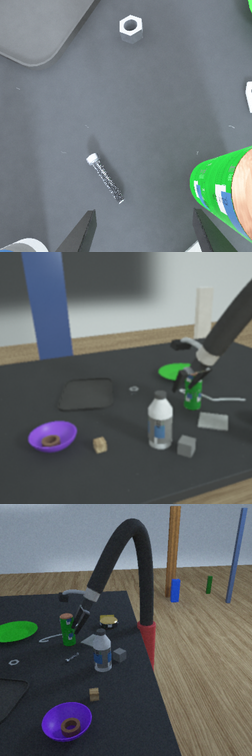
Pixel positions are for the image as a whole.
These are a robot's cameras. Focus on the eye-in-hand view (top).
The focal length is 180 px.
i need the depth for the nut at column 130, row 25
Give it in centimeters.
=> About 26.6 centimeters.
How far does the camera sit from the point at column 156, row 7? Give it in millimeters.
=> Roughly 275 millimeters.
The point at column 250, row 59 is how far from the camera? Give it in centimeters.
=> Looks like 22.2 centimeters.
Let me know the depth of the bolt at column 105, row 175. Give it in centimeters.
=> That's 20.7 centimeters.
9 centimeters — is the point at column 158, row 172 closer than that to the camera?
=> no
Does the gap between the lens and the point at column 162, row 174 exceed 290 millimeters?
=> no
